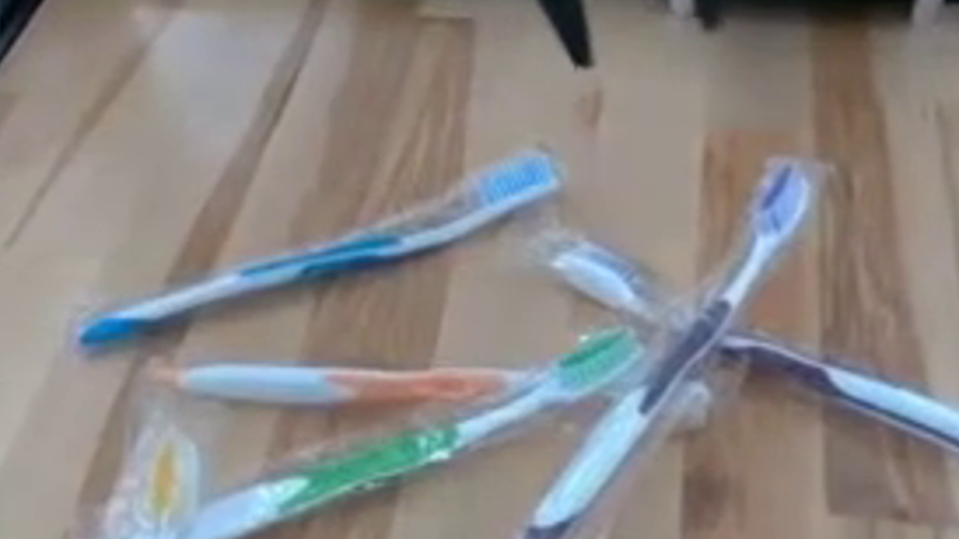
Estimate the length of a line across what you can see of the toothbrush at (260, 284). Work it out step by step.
True span: about 18.5 cm
Opposite edges: (91, 349), (559, 170)
Span in pixels = sqrt((559 - 91)^2 + (349 - 170)^2) = 501 px
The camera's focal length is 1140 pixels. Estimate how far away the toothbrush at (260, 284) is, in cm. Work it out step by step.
Depth = focal length * true span / span in pixels = 1140 * 18.5 / 501 = 42.1 cm
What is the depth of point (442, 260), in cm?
42.2
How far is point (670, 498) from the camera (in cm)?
35.2
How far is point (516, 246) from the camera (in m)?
0.42
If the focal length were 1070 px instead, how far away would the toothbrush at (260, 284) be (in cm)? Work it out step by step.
Depth = focal length * true span / span in pixels = 1070 * 18.5 / 501 = 39.5 cm
